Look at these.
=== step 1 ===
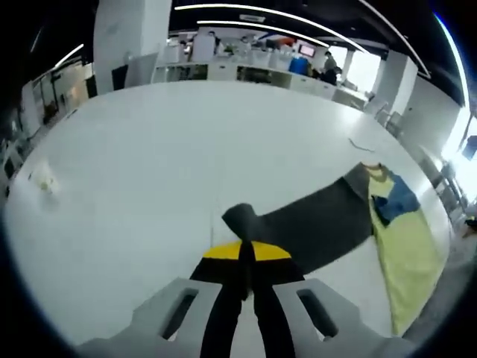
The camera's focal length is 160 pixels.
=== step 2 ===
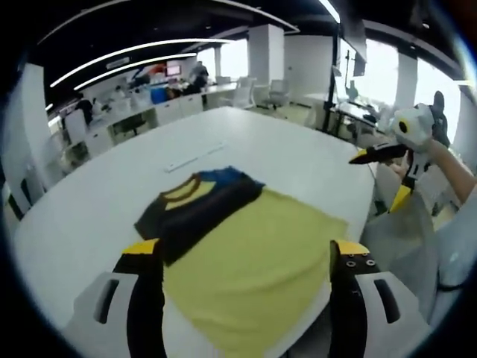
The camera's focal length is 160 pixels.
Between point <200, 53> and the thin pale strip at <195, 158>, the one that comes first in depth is the thin pale strip at <195, 158>.
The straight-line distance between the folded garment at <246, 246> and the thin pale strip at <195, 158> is 16 in.
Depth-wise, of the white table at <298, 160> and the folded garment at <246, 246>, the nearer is the folded garment.
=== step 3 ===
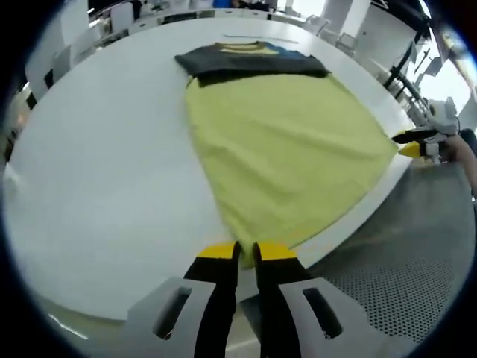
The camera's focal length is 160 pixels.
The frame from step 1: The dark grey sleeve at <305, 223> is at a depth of 9 in.
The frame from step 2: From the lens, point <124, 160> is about 24 in away.
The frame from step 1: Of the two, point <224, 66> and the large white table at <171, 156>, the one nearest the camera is the large white table at <171, 156>.
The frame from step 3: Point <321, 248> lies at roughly 5 in from the camera.
